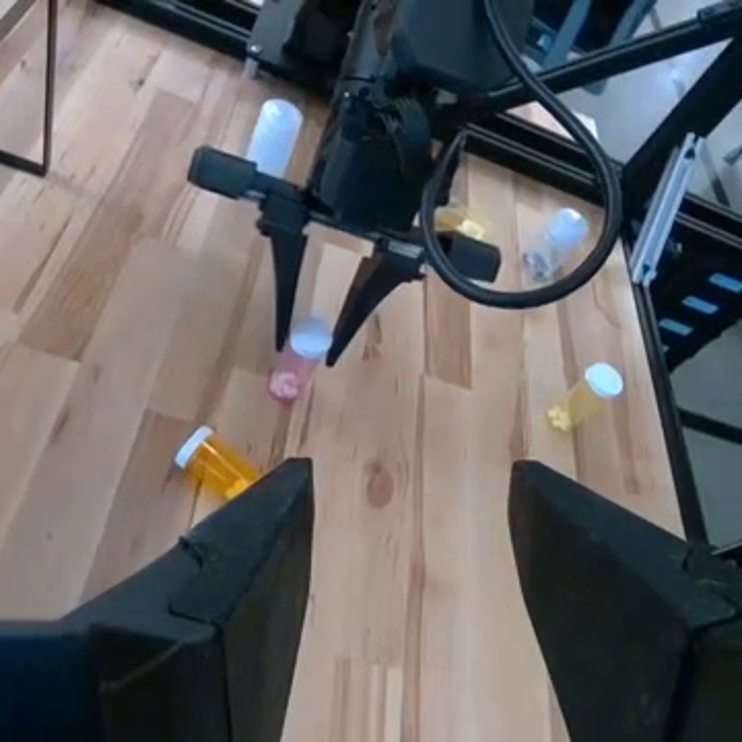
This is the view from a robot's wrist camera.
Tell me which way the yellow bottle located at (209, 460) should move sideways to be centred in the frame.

Right

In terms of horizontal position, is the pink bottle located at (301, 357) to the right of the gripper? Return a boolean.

False

